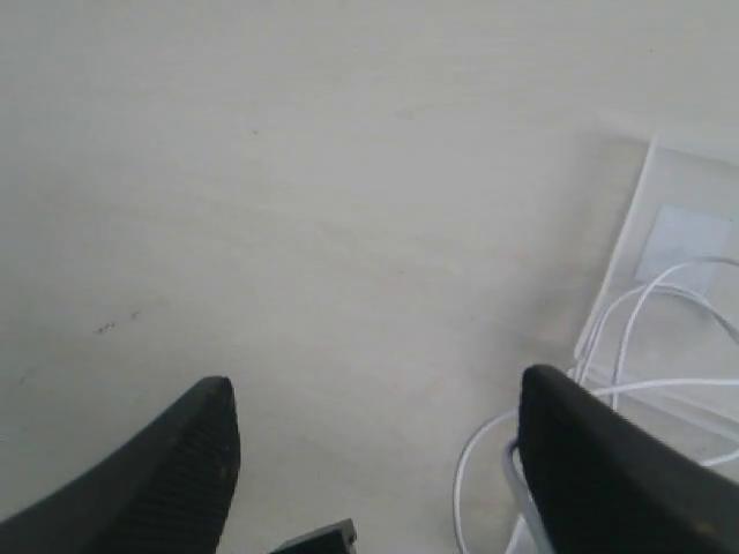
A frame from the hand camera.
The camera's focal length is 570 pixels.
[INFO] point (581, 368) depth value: 23.3 centimetres
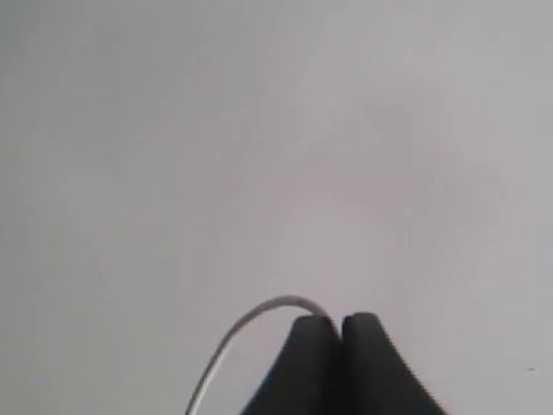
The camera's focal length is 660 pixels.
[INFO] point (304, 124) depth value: 61.0 centimetres
